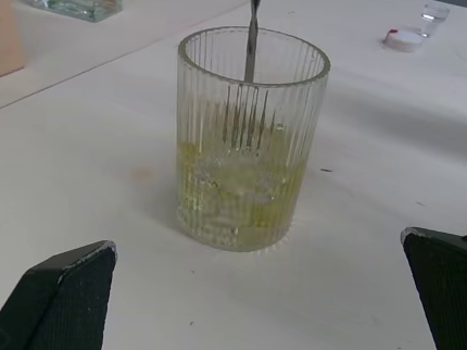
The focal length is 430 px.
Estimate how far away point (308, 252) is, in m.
0.233
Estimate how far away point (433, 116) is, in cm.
35.5
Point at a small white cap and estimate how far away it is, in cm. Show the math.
Location: (400, 40)
Endpoints: (387, 35), (420, 46)
Span in pixels = √((420 - 387)² + (46 - 35)²) = 35 px
True span ≈ 3.7 cm
Depth = focal length × true span / span in pixels = 430 × 3.7 / 35 = 45.5 cm
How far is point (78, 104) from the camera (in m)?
0.334
